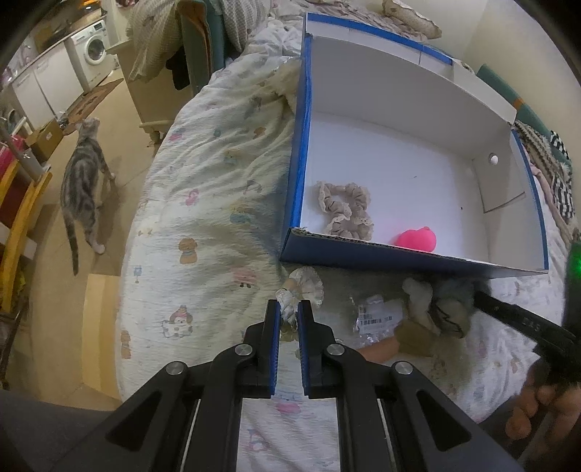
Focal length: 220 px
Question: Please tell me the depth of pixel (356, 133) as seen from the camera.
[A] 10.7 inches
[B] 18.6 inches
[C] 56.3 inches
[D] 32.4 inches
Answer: A

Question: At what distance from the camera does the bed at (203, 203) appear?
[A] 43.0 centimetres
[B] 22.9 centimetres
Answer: B

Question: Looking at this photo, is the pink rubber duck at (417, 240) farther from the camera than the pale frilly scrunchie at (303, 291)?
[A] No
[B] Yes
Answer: B

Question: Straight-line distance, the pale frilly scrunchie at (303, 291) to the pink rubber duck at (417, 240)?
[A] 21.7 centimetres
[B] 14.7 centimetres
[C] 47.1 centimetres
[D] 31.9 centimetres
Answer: B

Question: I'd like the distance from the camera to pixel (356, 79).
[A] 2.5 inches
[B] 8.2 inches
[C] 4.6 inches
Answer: B

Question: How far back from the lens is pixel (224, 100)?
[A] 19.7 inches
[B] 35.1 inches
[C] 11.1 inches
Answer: C

